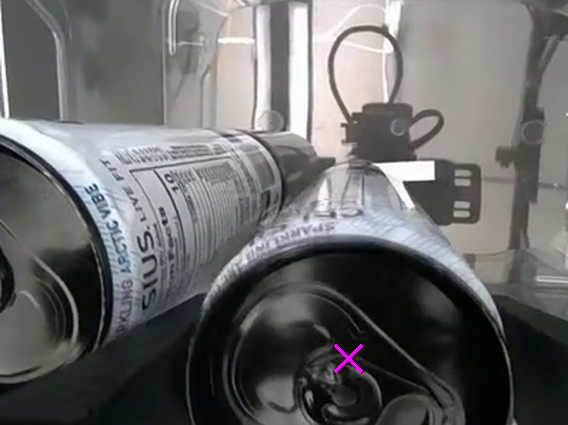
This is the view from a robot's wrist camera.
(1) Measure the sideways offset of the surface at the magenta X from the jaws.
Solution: Left 0.5 cm.
